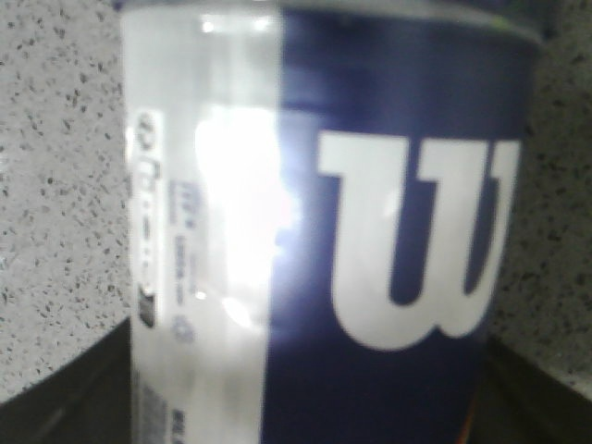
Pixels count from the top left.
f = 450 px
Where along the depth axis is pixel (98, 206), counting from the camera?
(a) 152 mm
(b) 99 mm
a
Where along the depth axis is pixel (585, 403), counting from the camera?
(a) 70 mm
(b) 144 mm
a
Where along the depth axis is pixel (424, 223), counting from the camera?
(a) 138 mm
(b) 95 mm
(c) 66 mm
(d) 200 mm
c
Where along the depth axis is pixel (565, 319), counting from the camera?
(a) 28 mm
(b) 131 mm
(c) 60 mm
b
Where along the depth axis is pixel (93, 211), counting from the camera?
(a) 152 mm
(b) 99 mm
a
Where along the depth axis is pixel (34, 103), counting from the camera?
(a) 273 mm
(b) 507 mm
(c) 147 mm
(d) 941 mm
c
